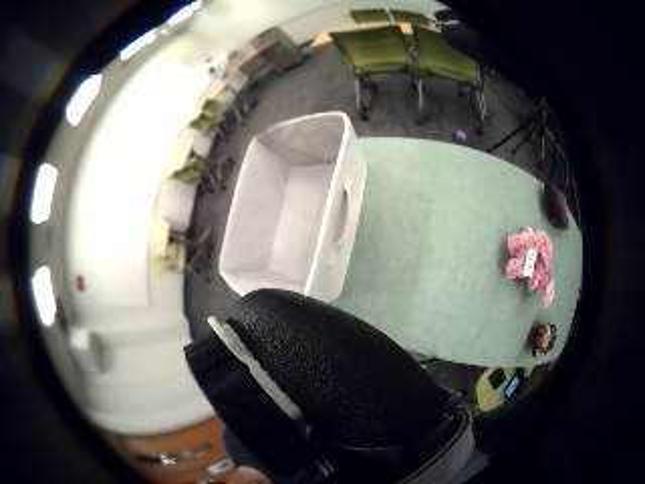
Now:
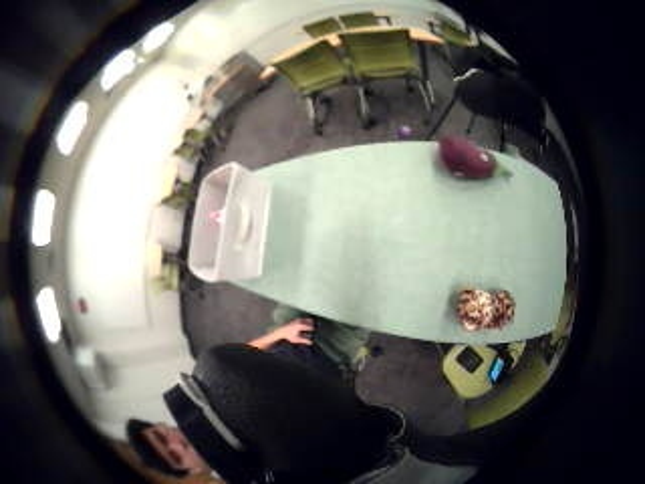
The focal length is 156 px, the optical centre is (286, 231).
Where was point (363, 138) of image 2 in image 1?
[415, 132]
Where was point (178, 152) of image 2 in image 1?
[195, 124]
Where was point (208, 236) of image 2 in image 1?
[252, 234]
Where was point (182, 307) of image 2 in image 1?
[186, 290]
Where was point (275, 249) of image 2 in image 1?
[366, 267]
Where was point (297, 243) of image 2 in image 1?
[403, 264]
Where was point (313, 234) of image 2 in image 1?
[428, 256]
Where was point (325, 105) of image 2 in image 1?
[371, 91]
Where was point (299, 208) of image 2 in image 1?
[409, 215]
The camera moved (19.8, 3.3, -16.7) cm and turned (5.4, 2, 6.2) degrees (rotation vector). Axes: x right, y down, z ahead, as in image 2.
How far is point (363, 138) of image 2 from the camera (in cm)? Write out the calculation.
Match in image 1: (415, 132)
Lens distortion: too large to triangulate
Estimated depth ≈ 103.5 cm
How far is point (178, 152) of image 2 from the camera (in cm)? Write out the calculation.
Match in image 1: (195, 124)
Lens distortion: too large to triangulate
Estimated depth ≈ 214.8 cm
